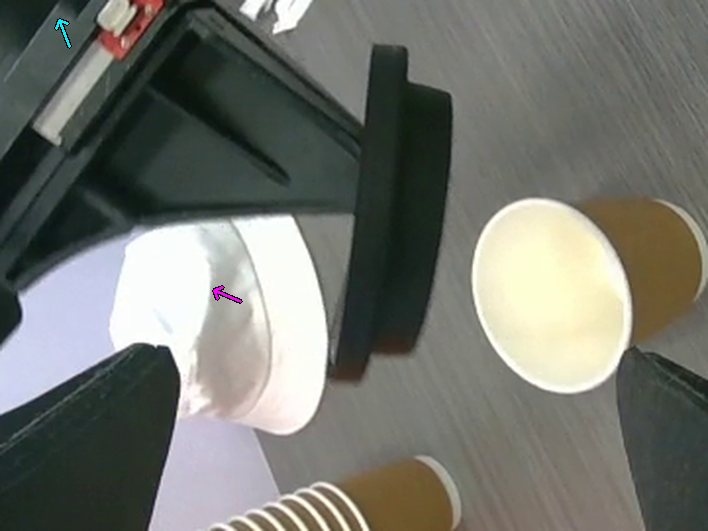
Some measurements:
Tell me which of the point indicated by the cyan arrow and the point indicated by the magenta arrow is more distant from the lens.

the point indicated by the magenta arrow

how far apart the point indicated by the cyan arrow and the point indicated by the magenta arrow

17.7in

